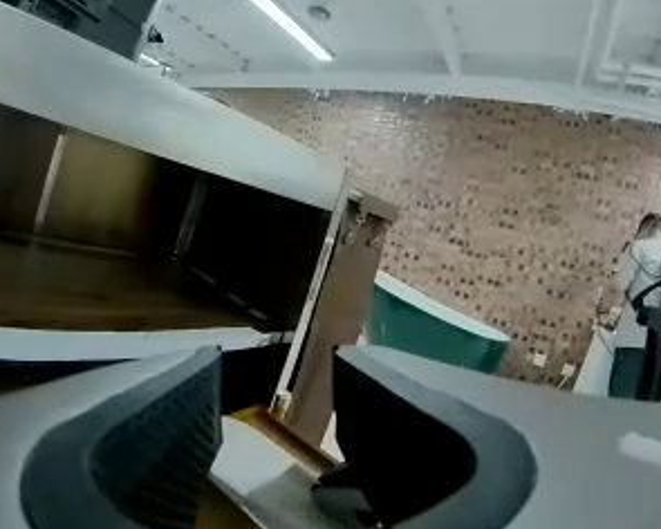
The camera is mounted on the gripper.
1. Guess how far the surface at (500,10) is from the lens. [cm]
around 213.5 cm
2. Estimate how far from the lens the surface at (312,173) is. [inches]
around 19.3 in
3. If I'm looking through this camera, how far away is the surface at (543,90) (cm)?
around 264.1 cm
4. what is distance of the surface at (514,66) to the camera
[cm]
around 277.0 cm
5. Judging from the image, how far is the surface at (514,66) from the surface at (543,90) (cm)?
around 39.5 cm
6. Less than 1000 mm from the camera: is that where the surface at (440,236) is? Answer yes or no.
no
